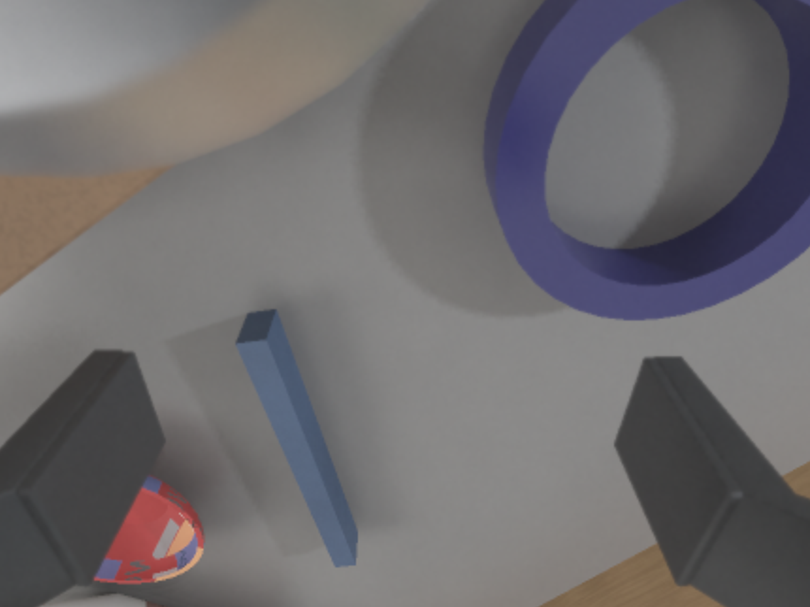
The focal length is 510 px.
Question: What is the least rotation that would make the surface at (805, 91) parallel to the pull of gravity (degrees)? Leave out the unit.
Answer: 0

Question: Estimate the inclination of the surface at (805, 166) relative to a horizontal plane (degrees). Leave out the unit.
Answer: 90

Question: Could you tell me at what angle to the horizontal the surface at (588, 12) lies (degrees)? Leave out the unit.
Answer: 0

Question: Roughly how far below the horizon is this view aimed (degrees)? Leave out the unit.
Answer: 56

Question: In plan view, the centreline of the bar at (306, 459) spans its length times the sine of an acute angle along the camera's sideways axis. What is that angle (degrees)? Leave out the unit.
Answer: 7

